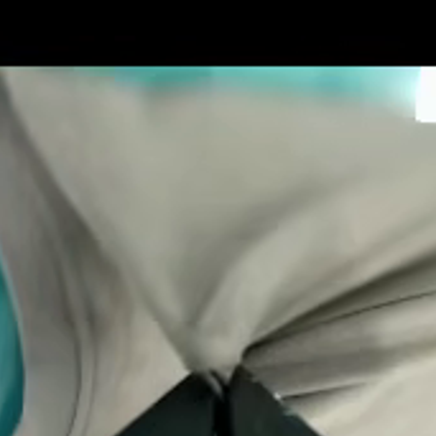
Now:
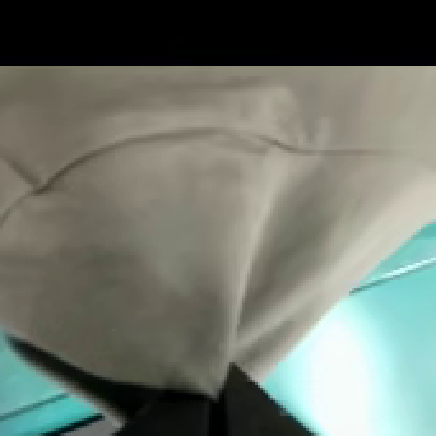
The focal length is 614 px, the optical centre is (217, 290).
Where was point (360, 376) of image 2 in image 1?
out of view
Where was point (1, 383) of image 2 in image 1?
out of view
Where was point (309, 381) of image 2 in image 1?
out of view
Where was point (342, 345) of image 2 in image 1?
out of view
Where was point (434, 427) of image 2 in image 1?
out of view
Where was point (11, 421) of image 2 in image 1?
out of view
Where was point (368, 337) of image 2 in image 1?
out of view
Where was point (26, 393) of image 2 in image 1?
out of view
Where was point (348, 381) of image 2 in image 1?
out of view
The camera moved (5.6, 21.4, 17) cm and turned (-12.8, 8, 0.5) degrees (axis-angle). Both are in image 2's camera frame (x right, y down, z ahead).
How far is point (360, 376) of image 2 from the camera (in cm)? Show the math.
Match in image 1: out of view, so can't triangulate
Depth ≈ 41.1 cm
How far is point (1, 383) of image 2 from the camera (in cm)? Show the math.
Match in image 1: out of view, so can't triangulate
Depth ≈ 28.1 cm
